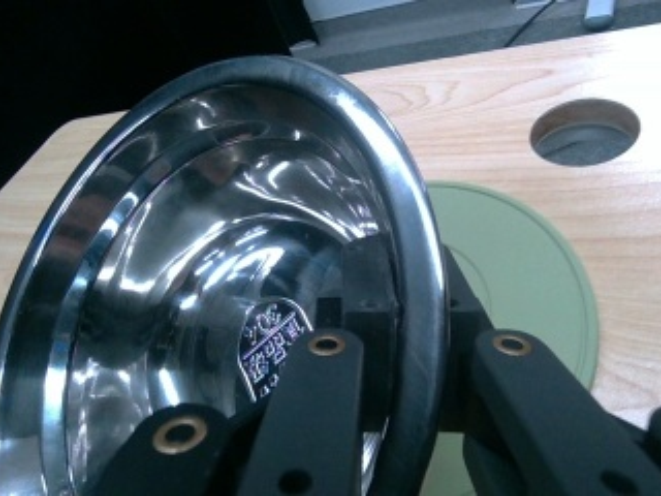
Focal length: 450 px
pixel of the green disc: (x=523, y=271)
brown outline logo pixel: not visible
